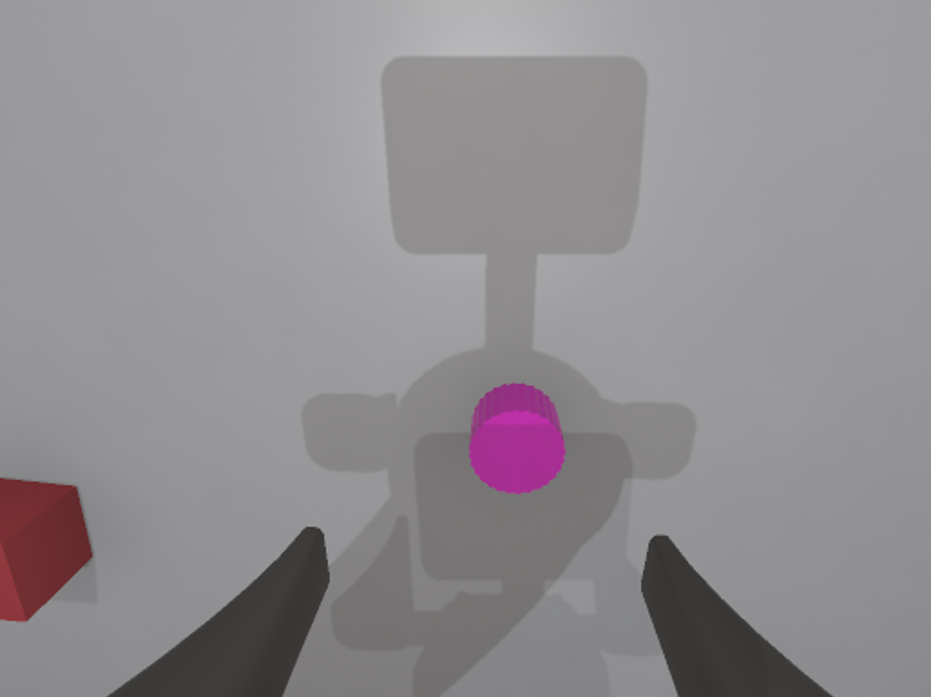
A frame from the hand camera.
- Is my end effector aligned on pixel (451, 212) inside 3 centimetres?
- no
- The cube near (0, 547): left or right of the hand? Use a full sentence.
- In the photo, the cube near (0, 547) is found to the left of the gripper.
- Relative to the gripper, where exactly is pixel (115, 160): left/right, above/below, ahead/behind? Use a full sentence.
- The hand-frame displacement from the fingertips to pixel (115, 160) is 12 centimetres to the left, 8 centimetres up and 9 centimetres forward.
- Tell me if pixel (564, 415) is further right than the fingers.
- yes
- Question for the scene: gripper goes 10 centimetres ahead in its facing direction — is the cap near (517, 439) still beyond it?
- no
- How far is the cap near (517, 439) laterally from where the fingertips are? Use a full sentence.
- To be in line with the cap near (517, 439), the fingertips should slide 1 centimetre to the right.
